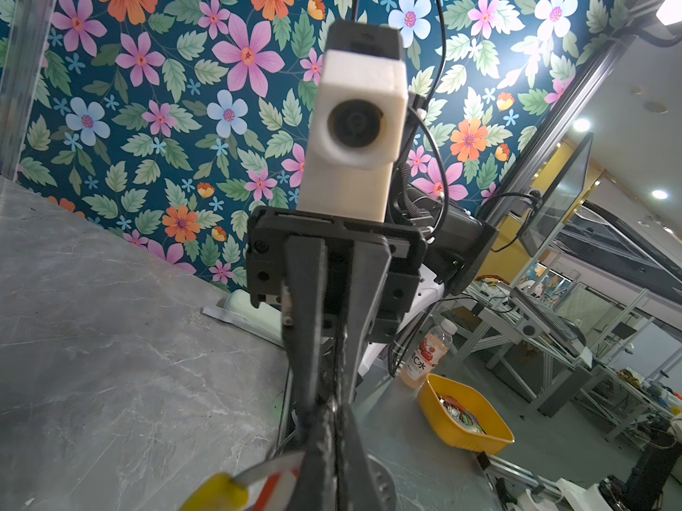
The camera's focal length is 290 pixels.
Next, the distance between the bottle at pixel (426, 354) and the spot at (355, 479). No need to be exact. ~75 centimeters.
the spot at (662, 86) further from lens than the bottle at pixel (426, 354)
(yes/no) Yes.
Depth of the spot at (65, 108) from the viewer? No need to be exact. ~61 centimeters.
